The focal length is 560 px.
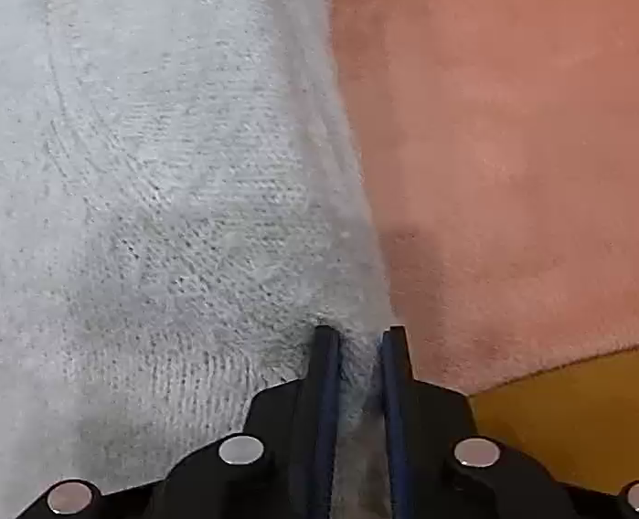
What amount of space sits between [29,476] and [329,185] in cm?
10.9

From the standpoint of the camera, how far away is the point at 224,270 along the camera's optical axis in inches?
4.70

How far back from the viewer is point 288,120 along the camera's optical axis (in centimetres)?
12.3

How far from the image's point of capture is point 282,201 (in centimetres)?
12.0

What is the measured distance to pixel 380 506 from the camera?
0.386ft

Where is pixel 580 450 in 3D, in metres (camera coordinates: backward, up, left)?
(-0.122, -0.049, -0.062)

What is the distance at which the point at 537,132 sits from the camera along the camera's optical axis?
155mm

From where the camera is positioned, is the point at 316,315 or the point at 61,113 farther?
the point at 61,113

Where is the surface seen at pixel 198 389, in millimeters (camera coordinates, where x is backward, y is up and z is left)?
(-120, -29, 27)

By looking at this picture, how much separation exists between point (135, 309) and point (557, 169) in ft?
0.391

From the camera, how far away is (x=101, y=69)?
0.458ft

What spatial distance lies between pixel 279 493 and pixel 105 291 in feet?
0.235

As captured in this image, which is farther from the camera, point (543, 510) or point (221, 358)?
point (221, 358)

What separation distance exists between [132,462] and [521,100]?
14.8 cm

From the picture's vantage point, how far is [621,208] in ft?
0.463

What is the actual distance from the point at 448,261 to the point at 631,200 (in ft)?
0.183

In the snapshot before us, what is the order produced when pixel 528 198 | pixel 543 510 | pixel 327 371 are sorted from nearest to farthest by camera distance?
pixel 543 510 < pixel 327 371 < pixel 528 198

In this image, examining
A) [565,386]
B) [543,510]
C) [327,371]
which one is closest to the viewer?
[543,510]

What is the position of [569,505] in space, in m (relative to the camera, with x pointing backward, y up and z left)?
(-0.066, -0.034, -0.033)

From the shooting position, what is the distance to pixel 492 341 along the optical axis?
143 mm

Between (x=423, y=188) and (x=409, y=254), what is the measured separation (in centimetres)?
2.0

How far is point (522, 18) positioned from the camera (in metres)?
0.167

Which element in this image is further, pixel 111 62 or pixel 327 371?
pixel 111 62
